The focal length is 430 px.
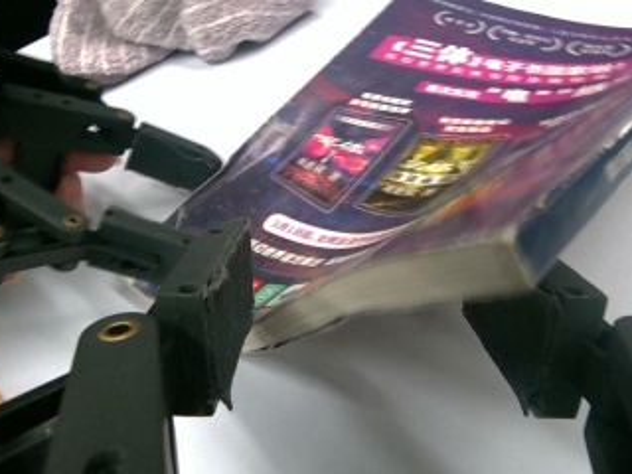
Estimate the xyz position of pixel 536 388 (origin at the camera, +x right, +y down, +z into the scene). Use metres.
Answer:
(0.041, 0.028, 0.079)

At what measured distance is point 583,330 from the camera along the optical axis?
0.239 feet

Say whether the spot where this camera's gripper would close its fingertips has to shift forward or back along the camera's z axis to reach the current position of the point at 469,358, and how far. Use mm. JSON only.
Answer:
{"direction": "forward", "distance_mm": 25}

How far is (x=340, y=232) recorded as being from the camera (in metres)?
0.174

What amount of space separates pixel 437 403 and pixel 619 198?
112mm

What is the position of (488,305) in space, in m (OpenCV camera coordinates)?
(0.039, 0.015, 0.095)

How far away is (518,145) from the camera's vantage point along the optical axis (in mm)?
186

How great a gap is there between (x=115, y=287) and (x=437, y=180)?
0.480ft

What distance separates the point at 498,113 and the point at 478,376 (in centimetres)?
12.9

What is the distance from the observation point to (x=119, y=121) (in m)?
0.184

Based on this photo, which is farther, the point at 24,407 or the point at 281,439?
the point at 281,439

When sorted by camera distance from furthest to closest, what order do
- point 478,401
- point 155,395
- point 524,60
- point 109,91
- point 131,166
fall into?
point 109,91 > point 524,60 > point 131,166 > point 478,401 > point 155,395

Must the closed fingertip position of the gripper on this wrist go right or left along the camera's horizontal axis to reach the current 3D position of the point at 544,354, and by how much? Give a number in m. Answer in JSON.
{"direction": "right", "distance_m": 0.030}

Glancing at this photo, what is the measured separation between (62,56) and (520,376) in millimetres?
331

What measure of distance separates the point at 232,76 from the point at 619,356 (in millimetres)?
277

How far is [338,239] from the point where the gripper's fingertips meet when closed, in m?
0.059

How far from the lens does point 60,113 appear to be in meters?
0.173

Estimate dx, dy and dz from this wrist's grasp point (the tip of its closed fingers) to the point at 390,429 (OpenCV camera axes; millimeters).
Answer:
(11, 51, 16)

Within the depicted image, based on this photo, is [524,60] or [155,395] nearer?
[155,395]

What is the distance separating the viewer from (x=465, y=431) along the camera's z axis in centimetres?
12.3

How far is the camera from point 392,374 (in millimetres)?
139

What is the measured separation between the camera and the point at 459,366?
136mm

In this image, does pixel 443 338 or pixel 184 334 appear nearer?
pixel 184 334

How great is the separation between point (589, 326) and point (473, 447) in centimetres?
6.5

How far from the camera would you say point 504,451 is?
0.118 metres

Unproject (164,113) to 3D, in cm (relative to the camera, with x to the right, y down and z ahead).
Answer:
(-9.6, -7.8, 27.4)

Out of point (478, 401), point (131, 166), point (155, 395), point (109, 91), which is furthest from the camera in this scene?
point (109, 91)
